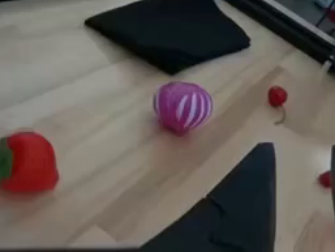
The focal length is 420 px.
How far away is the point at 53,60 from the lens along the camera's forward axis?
1.425 feet

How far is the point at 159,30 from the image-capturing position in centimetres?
52.8

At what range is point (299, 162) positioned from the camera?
17.67 inches

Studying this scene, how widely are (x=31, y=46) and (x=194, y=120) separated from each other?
17.5cm

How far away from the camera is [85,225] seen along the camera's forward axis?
1.003ft

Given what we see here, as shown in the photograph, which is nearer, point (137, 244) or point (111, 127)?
point (137, 244)

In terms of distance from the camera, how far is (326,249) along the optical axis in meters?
0.360

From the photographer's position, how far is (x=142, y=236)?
0.313 metres

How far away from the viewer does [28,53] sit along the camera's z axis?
42.9 centimetres

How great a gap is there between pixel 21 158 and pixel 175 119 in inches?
5.53

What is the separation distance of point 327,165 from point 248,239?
439 mm

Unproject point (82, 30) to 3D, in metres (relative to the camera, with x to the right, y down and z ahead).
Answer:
(-0.091, -0.107, 0.497)

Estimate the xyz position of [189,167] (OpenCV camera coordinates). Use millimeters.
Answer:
(21, 37, 383)

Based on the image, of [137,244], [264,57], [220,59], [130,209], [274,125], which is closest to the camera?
[137,244]

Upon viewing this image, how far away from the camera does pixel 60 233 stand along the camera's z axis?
295 millimetres

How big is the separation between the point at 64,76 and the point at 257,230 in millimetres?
376

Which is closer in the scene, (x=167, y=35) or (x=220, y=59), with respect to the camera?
(x=167, y=35)

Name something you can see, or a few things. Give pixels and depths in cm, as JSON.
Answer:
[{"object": "purple striped ball", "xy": [182, 106], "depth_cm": 38.6}]
